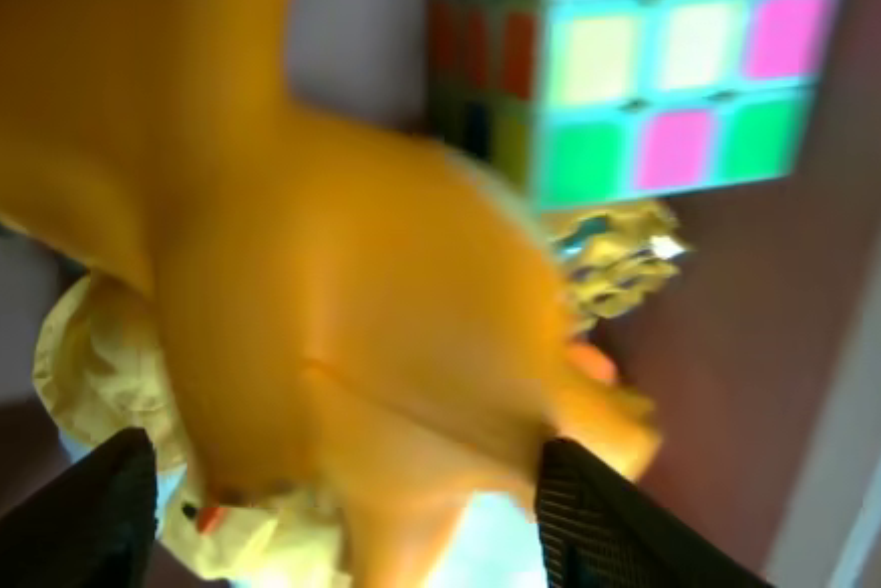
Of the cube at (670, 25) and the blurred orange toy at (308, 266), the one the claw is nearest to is the blurred orange toy.
